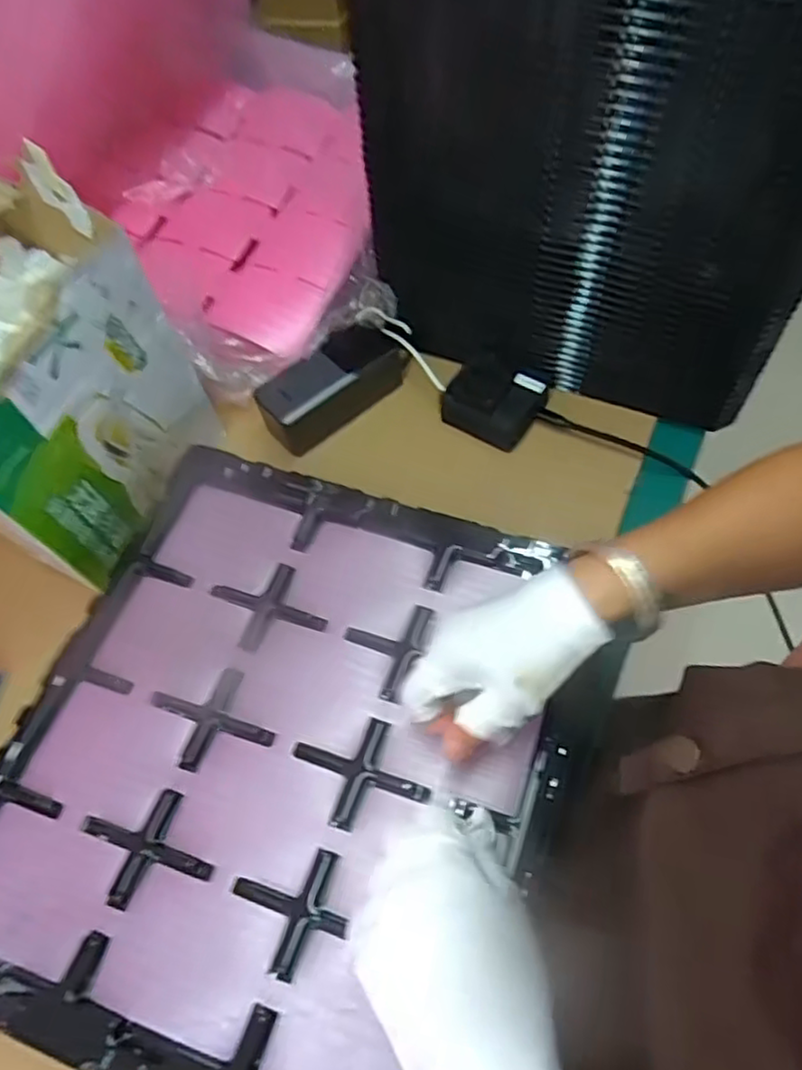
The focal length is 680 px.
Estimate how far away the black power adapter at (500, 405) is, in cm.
60.8
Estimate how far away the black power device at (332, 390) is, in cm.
61.7
